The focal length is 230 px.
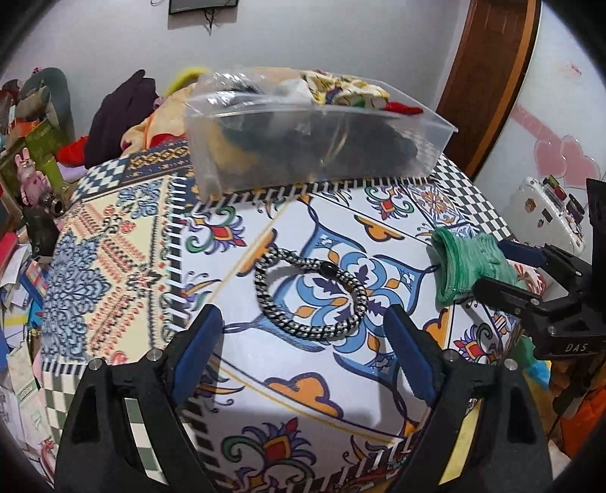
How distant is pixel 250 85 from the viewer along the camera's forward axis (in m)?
0.123

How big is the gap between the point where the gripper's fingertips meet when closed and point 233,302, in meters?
0.041

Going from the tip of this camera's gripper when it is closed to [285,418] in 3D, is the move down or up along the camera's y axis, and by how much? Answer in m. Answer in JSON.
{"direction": "down", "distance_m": 0.052}

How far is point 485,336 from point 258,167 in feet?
0.726

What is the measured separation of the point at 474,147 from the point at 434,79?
0.775m

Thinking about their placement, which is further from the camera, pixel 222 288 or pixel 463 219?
pixel 463 219

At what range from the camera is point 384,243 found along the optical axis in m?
0.171

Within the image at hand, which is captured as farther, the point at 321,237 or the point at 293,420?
the point at 321,237

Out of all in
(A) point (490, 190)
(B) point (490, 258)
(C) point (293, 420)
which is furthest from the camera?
(A) point (490, 190)

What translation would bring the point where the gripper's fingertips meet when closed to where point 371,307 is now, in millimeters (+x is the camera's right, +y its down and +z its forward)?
(43, 4, 7)

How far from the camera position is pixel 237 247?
0.154m

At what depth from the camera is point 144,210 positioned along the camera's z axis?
0.542ft

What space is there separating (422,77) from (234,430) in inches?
95.39

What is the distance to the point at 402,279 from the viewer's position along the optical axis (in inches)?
6.00

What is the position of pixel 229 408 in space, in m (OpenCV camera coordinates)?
(-0.038, 0.083, 0.092)

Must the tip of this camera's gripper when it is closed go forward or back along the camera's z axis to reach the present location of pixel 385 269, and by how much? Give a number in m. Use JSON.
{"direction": "forward", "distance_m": 0.026}

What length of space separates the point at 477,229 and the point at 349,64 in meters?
1.722

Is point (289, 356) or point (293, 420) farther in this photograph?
point (289, 356)

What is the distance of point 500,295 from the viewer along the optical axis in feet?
0.356

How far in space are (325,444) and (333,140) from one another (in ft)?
0.664

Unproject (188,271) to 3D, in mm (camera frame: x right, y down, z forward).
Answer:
(-75, 17, 138)

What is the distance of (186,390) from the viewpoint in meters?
0.064

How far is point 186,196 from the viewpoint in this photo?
18.0 cm

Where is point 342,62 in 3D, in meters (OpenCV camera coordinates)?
(0.285, -1.319, 1.285)

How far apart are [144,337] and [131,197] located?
13.9cm

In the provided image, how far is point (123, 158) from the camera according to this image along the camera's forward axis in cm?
21.1

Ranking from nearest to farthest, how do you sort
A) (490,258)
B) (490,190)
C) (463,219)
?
(490,258), (463,219), (490,190)
